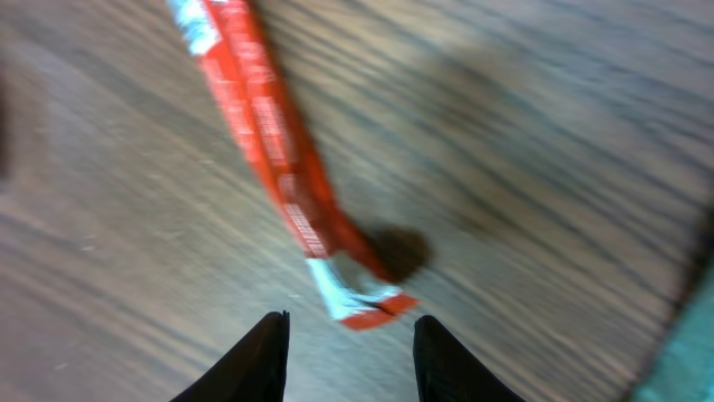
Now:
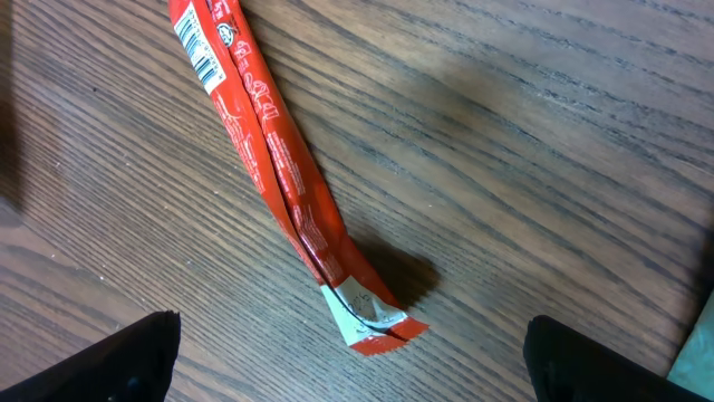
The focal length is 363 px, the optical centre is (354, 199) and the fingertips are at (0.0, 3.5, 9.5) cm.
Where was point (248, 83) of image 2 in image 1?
[235, 44]
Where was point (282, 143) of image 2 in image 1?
[271, 109]
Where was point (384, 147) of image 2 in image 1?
[380, 117]
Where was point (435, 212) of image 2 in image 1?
[431, 186]
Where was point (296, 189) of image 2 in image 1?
[286, 157]
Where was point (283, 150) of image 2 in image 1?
[273, 116]
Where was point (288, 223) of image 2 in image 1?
[275, 194]
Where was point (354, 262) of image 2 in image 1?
[345, 236]
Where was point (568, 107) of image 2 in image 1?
[573, 79]
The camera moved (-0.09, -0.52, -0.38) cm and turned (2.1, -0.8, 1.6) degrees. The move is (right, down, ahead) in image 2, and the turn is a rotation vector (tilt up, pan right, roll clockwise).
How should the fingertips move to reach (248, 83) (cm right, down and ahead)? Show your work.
Match in image 1: (235, 44)
Lens distortion: small
Without the rotation = (235, 44) rotated by (-2.1, 0.8, -1.6) degrees = (238, 63)
Shift in y = 63 - 83 = -20 px
Pixels from centre = 63 - 199 = -136 px
Depth = (focal length · move down - pixels from centre · move ahead) / shift = (363 · (-0.52) - (-136) · (-0.38)) / (-20) = (-188.76 - 51.68) / (-20) = -240.44 / (-20) = 12.0 cm
Right of the camera = (x - centre x) · depth / focal length = (248 - 354) · 12.0 / 363 = -3.5 cm
Down from the camera = (y - centre y) · depth / focal length = (83 - 199) · 12.0 / 363 = -3.8 cm
Offset = (right, down, depth) - fingertips = (-3.5, -3.8, 12.0) - (0.0, 3.5, 9.5) = (-3.5, -7.3, 2.5) cm
Between the fingers? no
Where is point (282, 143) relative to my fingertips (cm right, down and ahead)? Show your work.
Match in image 1: (271, 109)
Lens distortion: small
Without the rotation = (271, 109) rotated by (-2.1, 0.8, -1.6) degrees = (275, 126)
Shift in y = 126 - 143 = -17 px
Pixels from centre = 126 - 199 = -73 px
Depth = (focal length · move down - pixels from centre · move ahead) / shift = (363 · (-0.52) - (-73) · (-0.38)) / (-17) = (-188.76 - 27.74) / (-17) = -216.5 / (-17) = 12.7 cm
Right of the camera = (x - centre x) · depth / focal length = (282 - 354) · 12.7 / 363 = -2.5 cm
Down from the camera = (y - centre y) · depth / focal length = (143 - 199) · 12.7 / 363 = -2.0 cm
Offset = (right, down, depth) - fingertips = (-2.5, -2.0, 12.7) - (0.0, 3.5, 9.5) = (-2.5, -5.5, 3.2) cm
Between the fingers? no
